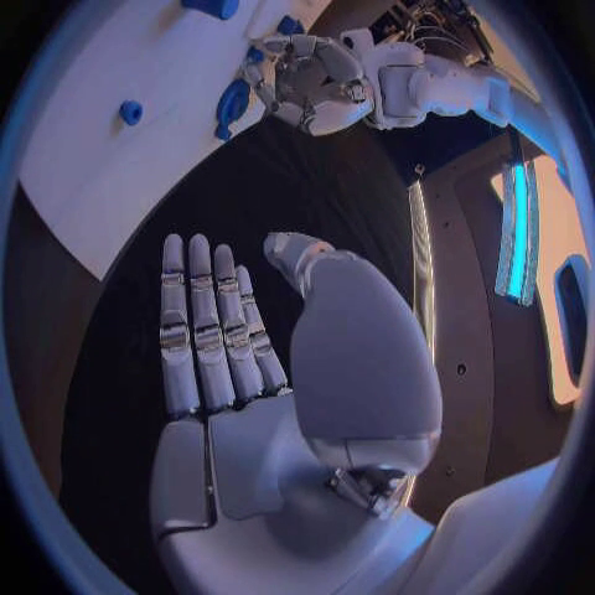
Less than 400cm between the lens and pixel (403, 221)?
Yes.

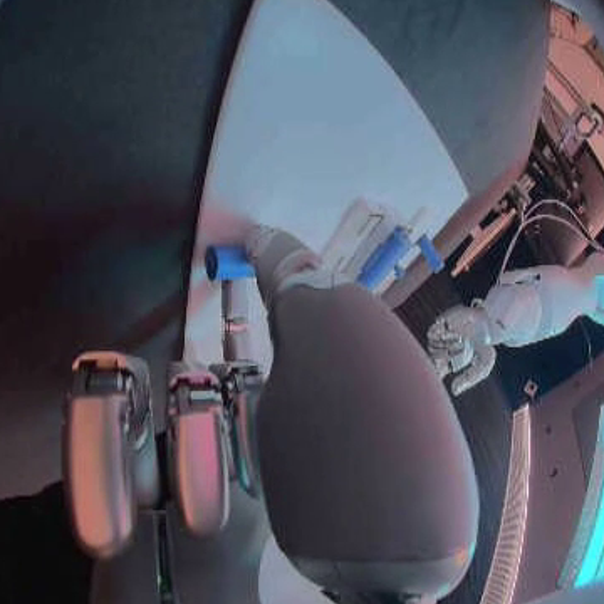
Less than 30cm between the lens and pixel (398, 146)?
Yes.

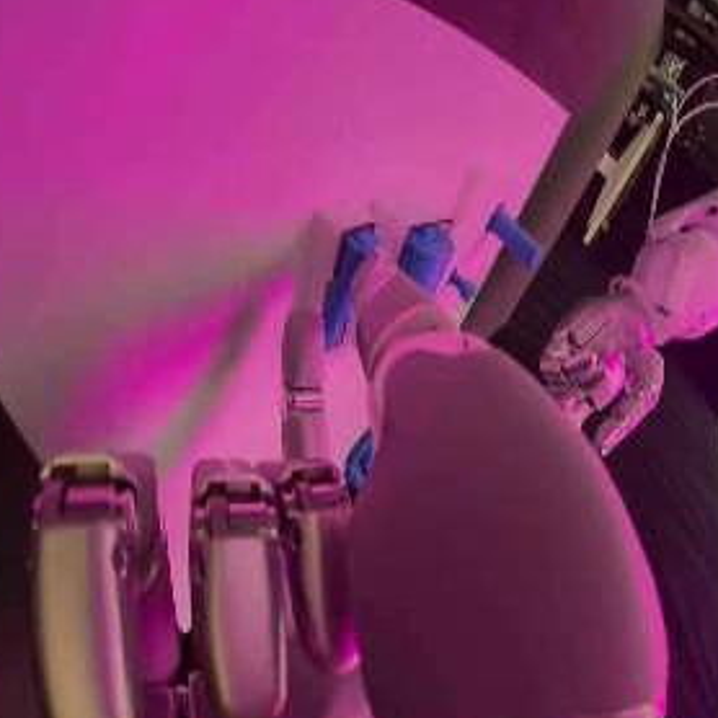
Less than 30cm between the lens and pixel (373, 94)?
Yes.

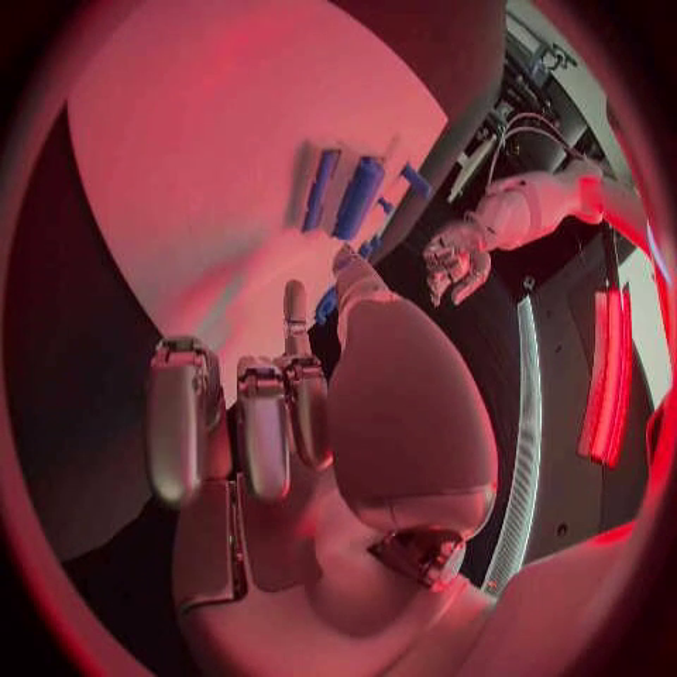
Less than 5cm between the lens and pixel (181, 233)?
No.

